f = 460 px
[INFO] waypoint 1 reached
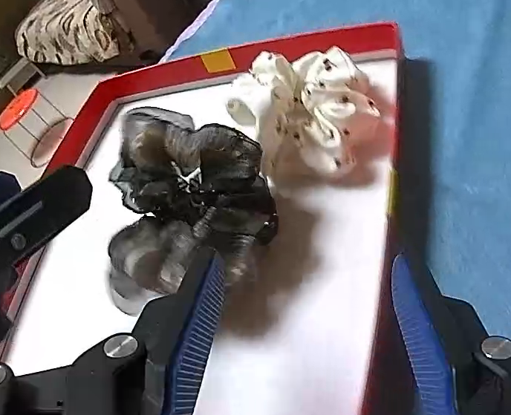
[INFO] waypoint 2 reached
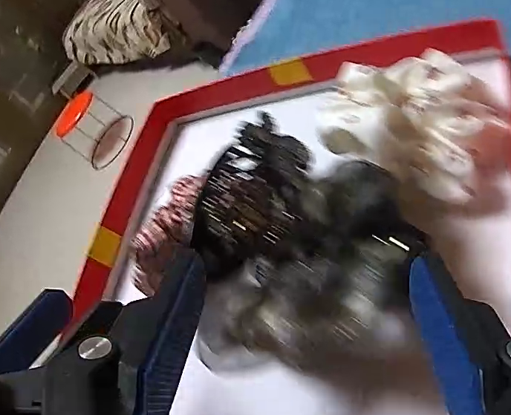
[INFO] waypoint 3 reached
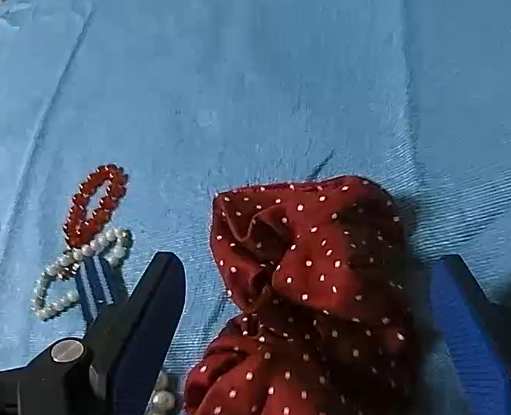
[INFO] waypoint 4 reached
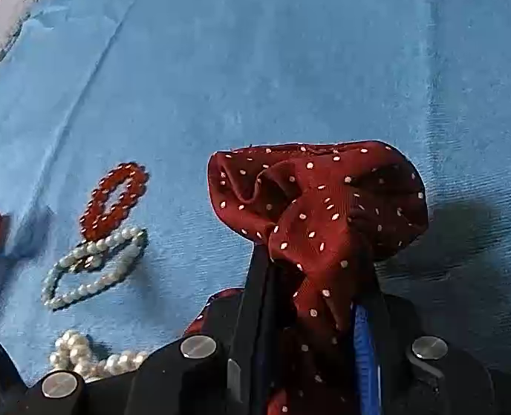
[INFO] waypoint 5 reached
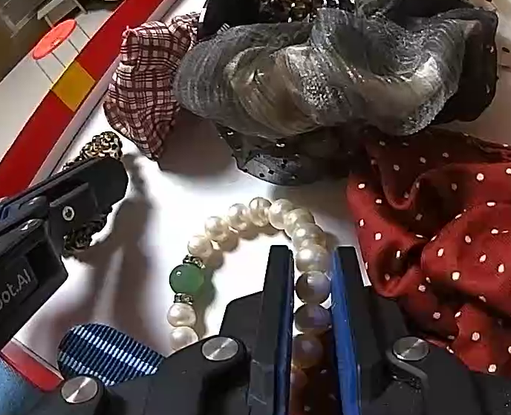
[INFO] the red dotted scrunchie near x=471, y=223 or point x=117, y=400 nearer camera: point x=117, y=400
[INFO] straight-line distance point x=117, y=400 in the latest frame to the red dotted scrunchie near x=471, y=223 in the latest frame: 3.3 inches
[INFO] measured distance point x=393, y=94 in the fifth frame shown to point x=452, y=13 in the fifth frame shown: 1.4 inches
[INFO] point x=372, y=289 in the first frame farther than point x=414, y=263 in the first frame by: 3.7 inches
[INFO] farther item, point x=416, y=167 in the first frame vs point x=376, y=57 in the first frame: point x=376, y=57 in the first frame
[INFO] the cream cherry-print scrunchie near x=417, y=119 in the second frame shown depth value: 7.5 inches
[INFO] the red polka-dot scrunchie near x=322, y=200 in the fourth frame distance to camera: 4.5 inches
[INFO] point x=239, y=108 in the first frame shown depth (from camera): 9.6 inches
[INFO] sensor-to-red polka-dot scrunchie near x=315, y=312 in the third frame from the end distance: 5.1 inches
